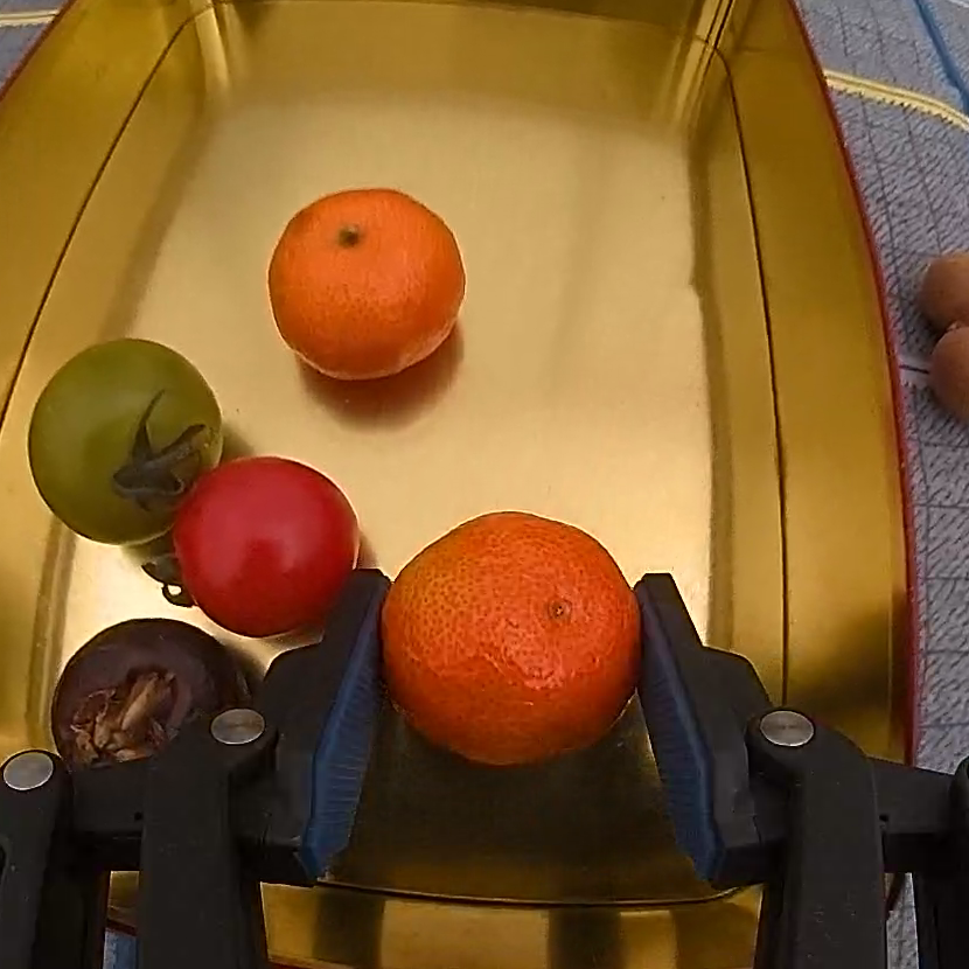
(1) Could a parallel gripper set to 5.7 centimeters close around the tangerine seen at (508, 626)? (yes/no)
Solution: Yes.
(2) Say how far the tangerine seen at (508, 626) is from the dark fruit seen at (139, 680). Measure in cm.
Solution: Approx. 6.2 centimeters.
